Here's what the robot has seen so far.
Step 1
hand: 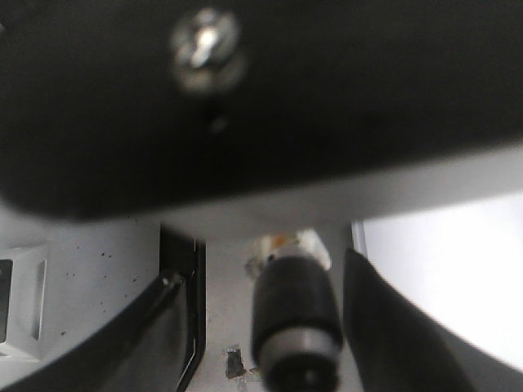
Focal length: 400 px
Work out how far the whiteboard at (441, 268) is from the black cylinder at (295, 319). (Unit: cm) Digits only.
33.9

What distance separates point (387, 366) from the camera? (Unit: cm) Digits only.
8.2

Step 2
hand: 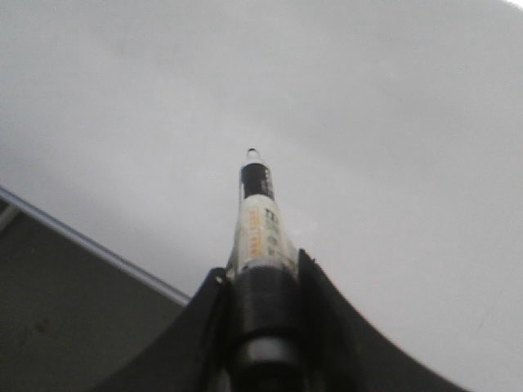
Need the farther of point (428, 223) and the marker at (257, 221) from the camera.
point (428, 223)

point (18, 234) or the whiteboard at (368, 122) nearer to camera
whiteboard at (368, 122)

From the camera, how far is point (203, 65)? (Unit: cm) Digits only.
35.2

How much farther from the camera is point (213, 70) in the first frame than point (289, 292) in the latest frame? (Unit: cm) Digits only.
6.9

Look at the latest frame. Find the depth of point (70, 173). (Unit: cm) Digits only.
46.4

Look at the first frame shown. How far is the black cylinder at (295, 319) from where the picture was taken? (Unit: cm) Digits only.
9.3

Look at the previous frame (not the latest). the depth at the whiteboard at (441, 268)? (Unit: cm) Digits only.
38.4

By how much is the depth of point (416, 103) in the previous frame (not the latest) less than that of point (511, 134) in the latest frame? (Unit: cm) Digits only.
14.2

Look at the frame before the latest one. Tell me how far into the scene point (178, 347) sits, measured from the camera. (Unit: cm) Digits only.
10.3

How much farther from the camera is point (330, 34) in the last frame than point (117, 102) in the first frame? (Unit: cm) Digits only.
13.9

